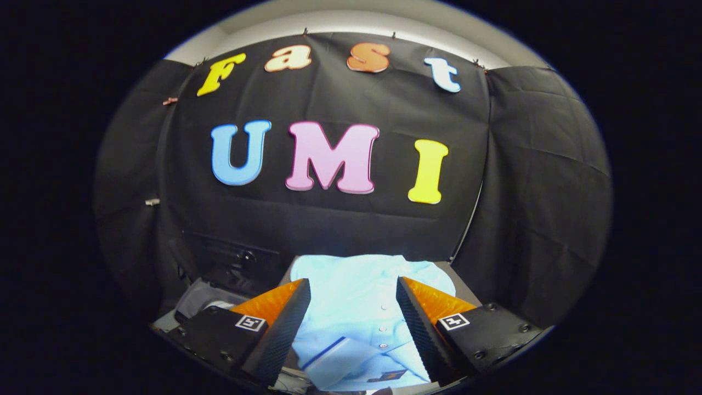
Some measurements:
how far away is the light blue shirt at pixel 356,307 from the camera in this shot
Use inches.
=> Close to 9.4 inches.
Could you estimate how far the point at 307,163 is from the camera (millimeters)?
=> I'd say 652 millimeters.
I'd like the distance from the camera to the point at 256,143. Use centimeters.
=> 61.3 centimeters, roughly.
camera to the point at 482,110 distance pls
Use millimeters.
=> About 604 millimeters from the camera.
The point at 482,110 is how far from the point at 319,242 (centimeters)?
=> About 107.6 centimeters apart.
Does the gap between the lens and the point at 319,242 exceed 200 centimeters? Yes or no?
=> No
